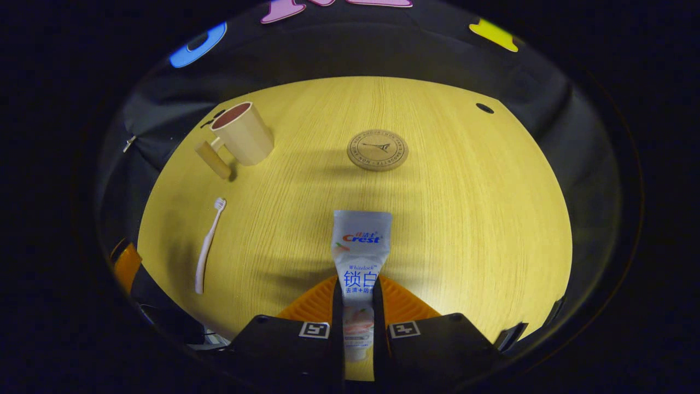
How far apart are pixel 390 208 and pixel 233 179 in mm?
264

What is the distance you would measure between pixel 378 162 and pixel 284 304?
0.242 metres

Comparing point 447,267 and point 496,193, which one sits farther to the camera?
point 496,193

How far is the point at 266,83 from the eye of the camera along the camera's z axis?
1.412ft

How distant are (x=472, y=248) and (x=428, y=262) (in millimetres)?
64

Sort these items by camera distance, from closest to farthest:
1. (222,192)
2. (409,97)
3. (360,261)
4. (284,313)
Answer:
(284,313) → (360,261) → (222,192) → (409,97)

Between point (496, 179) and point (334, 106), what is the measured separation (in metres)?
0.359

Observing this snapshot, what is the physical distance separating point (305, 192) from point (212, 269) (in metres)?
0.201

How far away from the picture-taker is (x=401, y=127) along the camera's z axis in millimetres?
282

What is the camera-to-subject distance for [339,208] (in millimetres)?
215

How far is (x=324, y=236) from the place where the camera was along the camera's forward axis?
0.652 feet

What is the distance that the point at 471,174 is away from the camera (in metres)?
0.223

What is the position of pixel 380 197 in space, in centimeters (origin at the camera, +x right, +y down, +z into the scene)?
(3.6, -0.6, 21.8)

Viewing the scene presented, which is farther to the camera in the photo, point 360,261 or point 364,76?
point 364,76

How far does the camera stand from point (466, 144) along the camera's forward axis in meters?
0.254

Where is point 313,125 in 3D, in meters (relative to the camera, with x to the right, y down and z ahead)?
(-0.073, -0.167, 0.303)

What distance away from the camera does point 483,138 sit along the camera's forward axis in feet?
0.854

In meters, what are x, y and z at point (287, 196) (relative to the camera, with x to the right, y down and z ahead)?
(-0.088, -0.008, 0.230)

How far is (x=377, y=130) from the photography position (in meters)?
0.279

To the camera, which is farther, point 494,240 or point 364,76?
point 364,76

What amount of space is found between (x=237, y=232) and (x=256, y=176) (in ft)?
0.348

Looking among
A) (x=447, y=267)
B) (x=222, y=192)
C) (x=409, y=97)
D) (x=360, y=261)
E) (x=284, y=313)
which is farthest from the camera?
(x=409, y=97)

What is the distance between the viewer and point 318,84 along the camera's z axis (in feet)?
1.369
